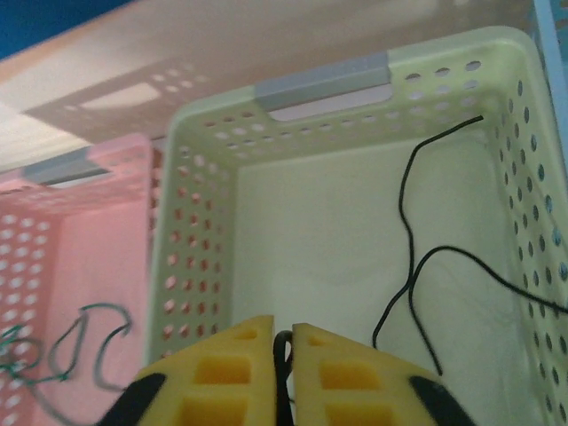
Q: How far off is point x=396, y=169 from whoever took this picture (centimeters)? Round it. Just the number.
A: 25
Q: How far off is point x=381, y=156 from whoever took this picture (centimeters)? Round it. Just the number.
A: 25
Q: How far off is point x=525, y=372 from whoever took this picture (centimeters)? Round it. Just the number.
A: 19
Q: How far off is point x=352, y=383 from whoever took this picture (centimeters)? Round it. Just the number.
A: 7
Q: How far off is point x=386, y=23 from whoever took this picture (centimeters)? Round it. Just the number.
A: 23
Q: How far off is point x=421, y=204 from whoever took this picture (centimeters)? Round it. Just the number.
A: 23
